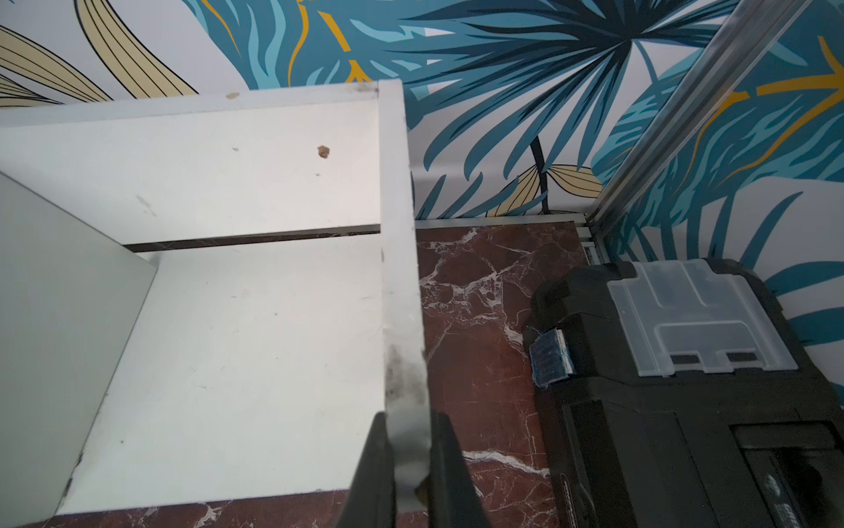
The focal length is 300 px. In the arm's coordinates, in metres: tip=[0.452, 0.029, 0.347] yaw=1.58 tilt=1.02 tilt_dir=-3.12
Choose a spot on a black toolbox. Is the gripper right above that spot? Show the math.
Black toolbox: pixel (684, 410)
Spot straight below the gripper: (416, 429)
Offset right in the image ≈ 0.205 m
Offset up in the image ≈ 0.022 m
Image right, in the arm's axes = (cos(yaw), sin(yaw)) = (cos(1.58), sin(1.58)) = (-0.009, 1.000)
Image up, in the arm's axes = (-sin(yaw), cos(yaw)) = (-1.000, -0.009)
Move = offset right × image right + offset up × image up = 0.205 × (-0.009, 1.000) + 0.022 × (-1.000, -0.009) = (-0.024, 0.205) m
Goal = tip + move = (0.452, 0.029) + (-0.024, 0.205) = (0.428, 0.234) m
Length of the move = √((-0.024)² + 0.205²) = 0.206 m
Lined up (within 0.02 m)? 0.206 ≥ 0.02, so no
